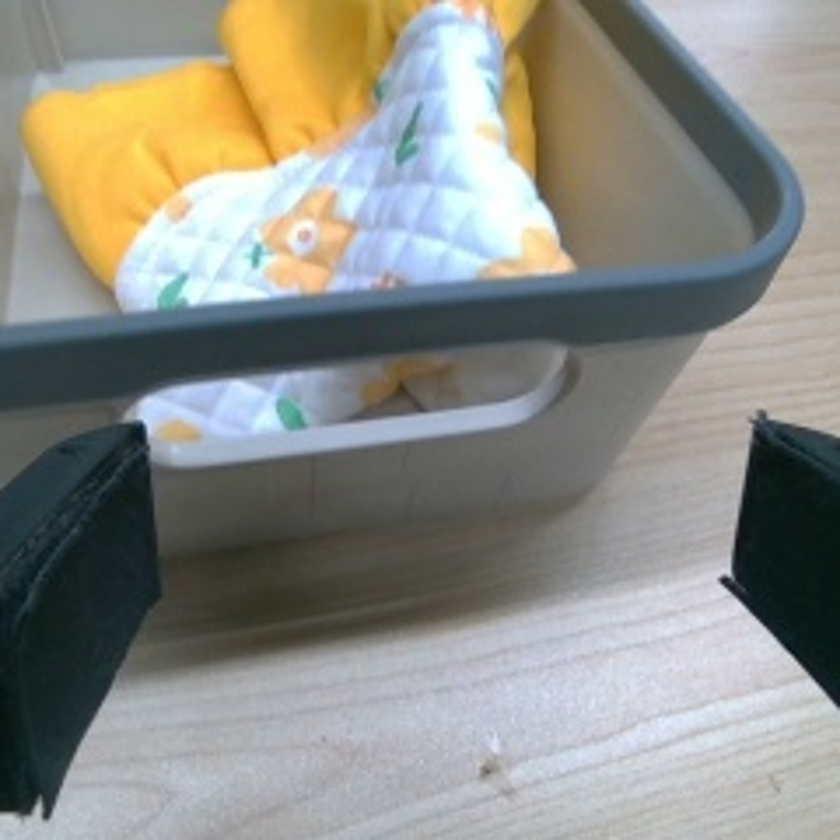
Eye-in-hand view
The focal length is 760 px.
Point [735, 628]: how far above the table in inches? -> Point [735, 628] is 0in above the table.
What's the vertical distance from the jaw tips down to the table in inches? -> The tool tip's height over the table is 3in.
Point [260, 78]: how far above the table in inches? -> Relative to the table, the height of point [260, 78] is 2in.
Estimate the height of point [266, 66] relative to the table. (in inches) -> Point [266, 66] is 2in above the table.
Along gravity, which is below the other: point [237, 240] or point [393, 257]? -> The one that's lower is point [237, 240].
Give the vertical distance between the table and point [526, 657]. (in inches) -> Relative to the table, the height of point [526, 657] is 0in.
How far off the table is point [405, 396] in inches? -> Point [405, 396] is 1in above the table.
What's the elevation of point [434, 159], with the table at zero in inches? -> Relative to the table, the height of point [434, 159] is 3in.
